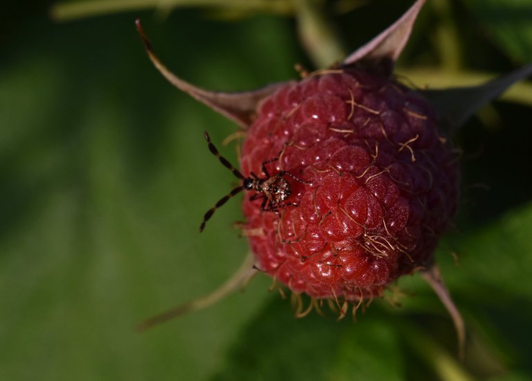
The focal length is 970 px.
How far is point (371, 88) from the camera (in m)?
0.07
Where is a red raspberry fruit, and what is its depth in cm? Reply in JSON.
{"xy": [349, 184], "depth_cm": 6.9}
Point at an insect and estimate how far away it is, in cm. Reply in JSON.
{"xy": [258, 184], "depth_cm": 7.3}
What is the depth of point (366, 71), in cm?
7.7
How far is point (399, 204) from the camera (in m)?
0.07
